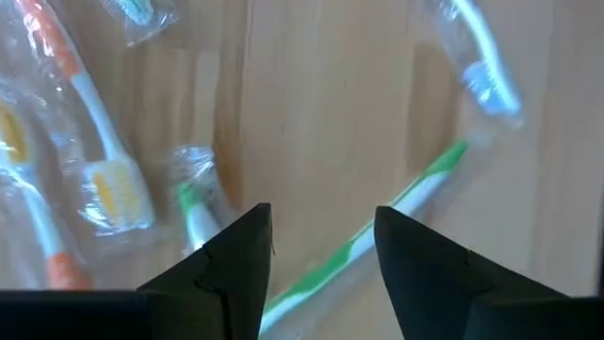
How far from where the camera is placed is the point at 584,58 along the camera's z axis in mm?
201

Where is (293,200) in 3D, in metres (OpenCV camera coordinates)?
(-0.004, 0.014, 0.160)

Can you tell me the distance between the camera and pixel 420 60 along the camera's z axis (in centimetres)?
17.5

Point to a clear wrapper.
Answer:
(347, 253)

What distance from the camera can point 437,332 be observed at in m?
0.069

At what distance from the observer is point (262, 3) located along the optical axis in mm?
154

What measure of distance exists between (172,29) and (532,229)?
0.213m

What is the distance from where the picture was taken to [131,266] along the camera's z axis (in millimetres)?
143

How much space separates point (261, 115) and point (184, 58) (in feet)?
0.134

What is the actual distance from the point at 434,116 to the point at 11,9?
0.189 m

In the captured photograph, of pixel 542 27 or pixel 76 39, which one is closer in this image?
pixel 76 39

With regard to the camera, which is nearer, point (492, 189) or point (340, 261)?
point (340, 261)

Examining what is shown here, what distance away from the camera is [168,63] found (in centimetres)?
14.4

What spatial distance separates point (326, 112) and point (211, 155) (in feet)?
0.186

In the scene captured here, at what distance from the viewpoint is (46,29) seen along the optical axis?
0.128 metres

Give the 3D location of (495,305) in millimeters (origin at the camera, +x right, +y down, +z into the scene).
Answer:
(29, 20, 52)

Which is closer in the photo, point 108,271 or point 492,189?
point 108,271

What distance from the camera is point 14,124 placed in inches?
5.09
